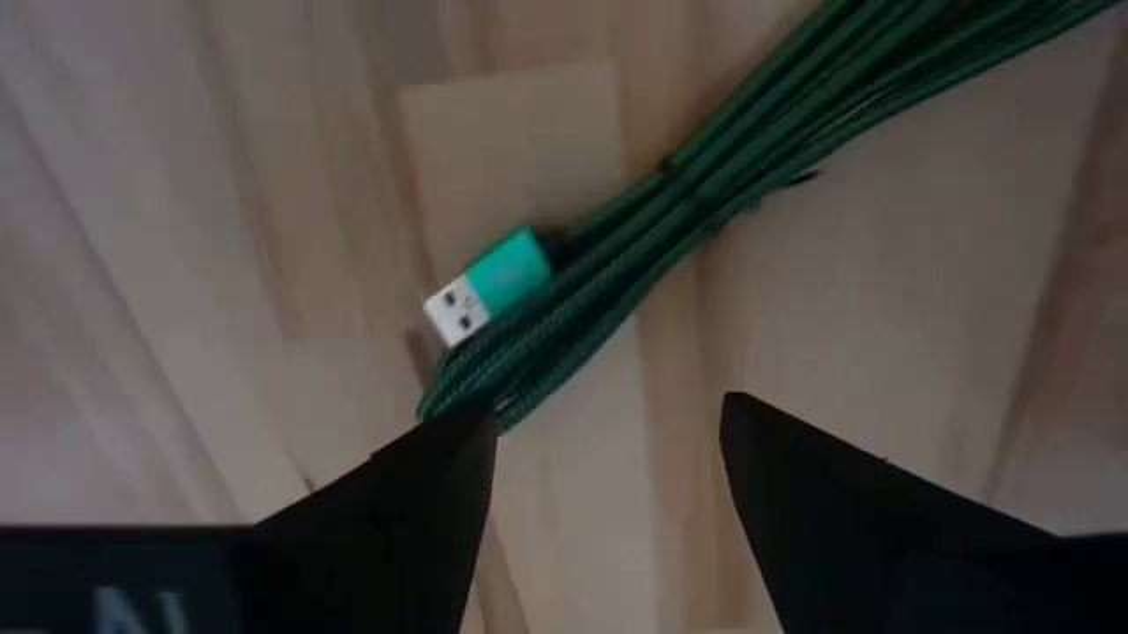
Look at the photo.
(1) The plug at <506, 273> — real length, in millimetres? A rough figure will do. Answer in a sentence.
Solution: From one end to the other, the plug at <506, 273> is roughly 29 mm.
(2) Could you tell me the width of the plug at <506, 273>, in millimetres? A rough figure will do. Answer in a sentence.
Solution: The span of the plug at <506, 273> from edge to edge is 12 mm.
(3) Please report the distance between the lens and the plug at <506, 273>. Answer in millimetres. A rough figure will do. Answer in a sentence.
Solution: The plug at <506, 273> sits 118 mm from the camera.
